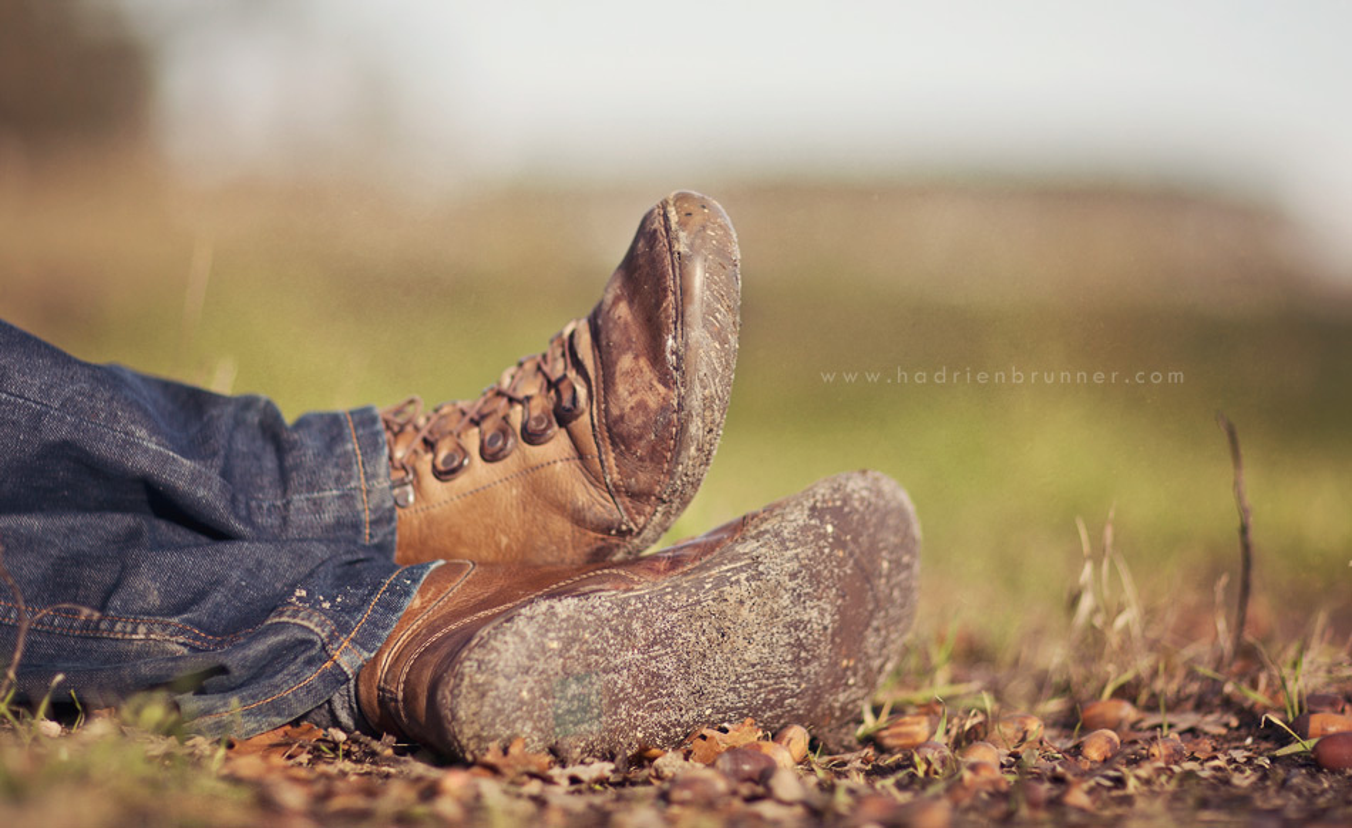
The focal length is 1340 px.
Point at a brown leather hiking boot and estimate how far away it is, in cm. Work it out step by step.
Location: (661, 635)
Opposite edges: (362, 699), (912, 579)
Size in pixels = sqrt((912 - 362)^2 + (699 - 579)^2) = 563 px
Real size ≈ 25.9 cm
Distance from the camera = focal length * real size / size in pixels = 1340 * 25.9 / 563 = 61.6 cm
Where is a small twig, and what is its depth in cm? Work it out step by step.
Location: (1244, 534)
Opposite edges: (1233, 423), (1233, 662)
Size in pixels = 662 - 423 = 239 px
Real size ≈ 13.3 cm
Distance from the camera = focal length * real size / size in pixels = 1340 * 13.3 / 239 = 74.6 cm
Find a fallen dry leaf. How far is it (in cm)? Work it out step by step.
Location: (720, 741)
Opposite edges: (686, 756), (759, 729)
Size in pixels = sqrt((759 - 686)^2 + (756 - 729)^2) = 78 px
Real size ≈ 3.5 cm
Distance from the camera = focal length * real size / size in pixels = 1340 * 3.5 / 78 = 60.1 cm
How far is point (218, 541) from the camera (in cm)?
65.2
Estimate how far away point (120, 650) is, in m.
0.611
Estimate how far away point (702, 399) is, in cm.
66.2
